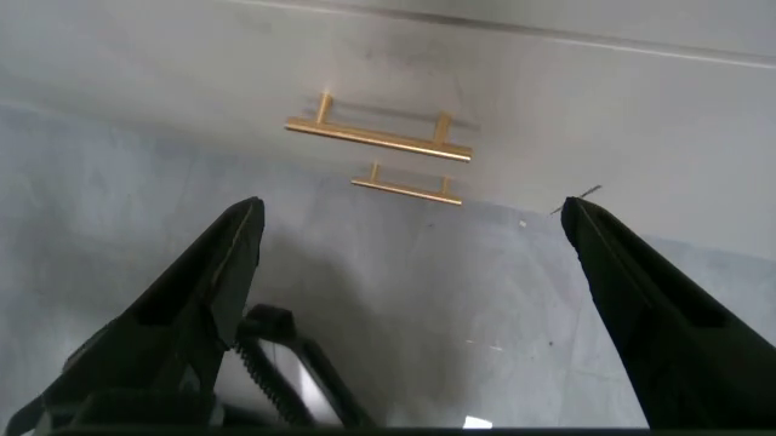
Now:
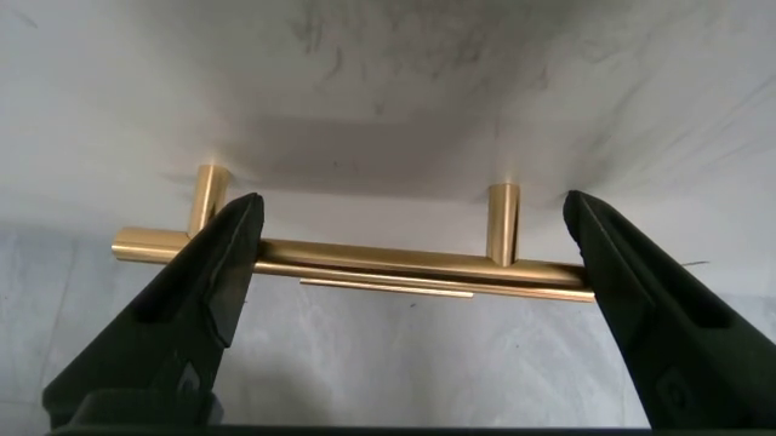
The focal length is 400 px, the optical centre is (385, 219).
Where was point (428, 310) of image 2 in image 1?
[442, 231]
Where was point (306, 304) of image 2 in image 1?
[353, 215]
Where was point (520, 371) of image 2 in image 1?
[504, 283]
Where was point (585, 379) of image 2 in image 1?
[551, 296]
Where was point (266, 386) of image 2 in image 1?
[318, 269]
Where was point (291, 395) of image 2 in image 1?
[335, 277]
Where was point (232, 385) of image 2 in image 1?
[294, 265]
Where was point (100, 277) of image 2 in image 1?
[209, 179]
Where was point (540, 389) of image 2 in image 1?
[516, 298]
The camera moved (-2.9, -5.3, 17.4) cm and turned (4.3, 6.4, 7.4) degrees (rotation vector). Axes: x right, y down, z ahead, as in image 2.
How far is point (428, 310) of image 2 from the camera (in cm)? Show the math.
Same point in image 1: (442, 231)
Lens distortion: small
With the camera's turn undone = (442, 231) rotated by (-4.3, -6.4, -7.4) degrees = (400, 256)
Disparity in y = 256 − 310 = -54 px
Pixels from centre = 256 − 219 = 37 px
Depth = (focal length × move down − pixels from centre × move ahead) ÷ disparity = (400 × (-5.3) − 37 × 17.4) ÷ (-54) = (-2120 − 643.8) ÷ (-54) = -2763.8 ÷ (-54) = 51.2 cm
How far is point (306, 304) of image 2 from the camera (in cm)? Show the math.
Same point in image 1: (353, 215)
Lens distortion: small
With the camera's turn undone = (353, 215) rotated by (-4.3, -6.4, -7.4) degrees = (309, 252)
Disparity in y = 252 − 304 = -52 px
Pixels from centre = 252 − 219 = 33 px
Depth = (focal length × move down − pixels from centre × move ahead) ÷ disparity = (400 × (-5.3) − 33 × 17.4) ÷ (-52) = (-2120 − 574.2) ÷ (-52) = -2694.2 ÷ (-52) = 51.8 cm
